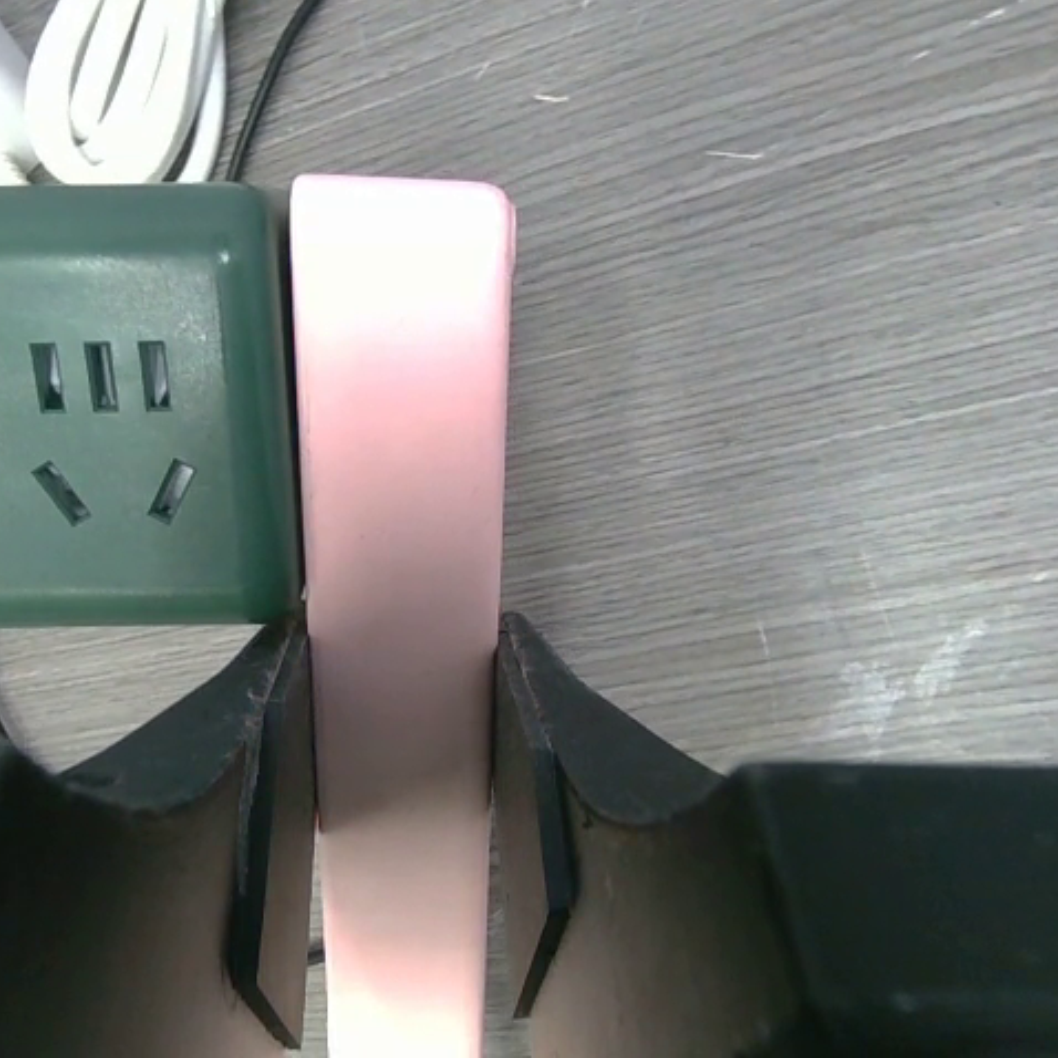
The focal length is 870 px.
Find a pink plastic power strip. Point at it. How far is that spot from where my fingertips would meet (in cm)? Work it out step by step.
Where the fingertips would meet: at (412, 630), depth: about 14.9 cm
Pink plastic power strip: at (403, 262), depth: about 10.4 cm
Forward = object depth - fingertip depth = 10.4 - 14.9 = -4.5 cm
Right of the fingertips: about 0.0 cm
Down from the fingertips: about -5.0 cm
Distance = sqrt(forward^2 + right^2 + down^2) = sqrt((-4.5)^2 + 0.0^2 + (-5.0)^2) = 6.7 cm
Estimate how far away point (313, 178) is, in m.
0.10
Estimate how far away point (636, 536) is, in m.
0.21
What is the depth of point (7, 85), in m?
0.23
